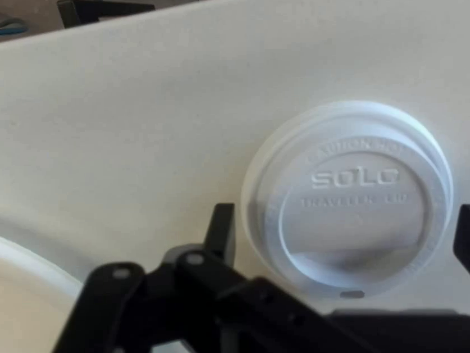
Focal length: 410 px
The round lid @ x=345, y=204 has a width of 8.9 cm.
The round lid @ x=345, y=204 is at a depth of 17.5 cm.
